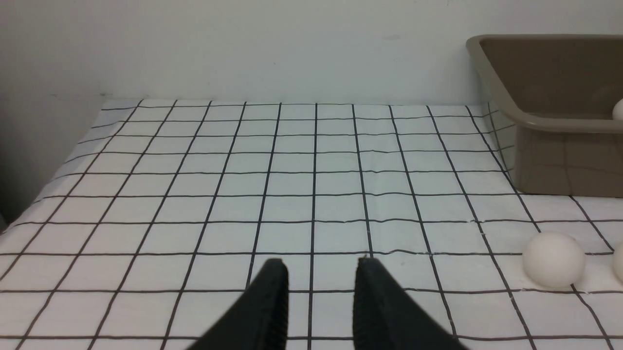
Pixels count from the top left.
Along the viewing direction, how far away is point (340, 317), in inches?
11

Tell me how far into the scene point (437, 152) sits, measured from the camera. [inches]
19

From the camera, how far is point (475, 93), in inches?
23

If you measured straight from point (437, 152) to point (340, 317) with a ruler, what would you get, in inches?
10

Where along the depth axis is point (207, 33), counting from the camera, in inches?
21

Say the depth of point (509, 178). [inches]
18

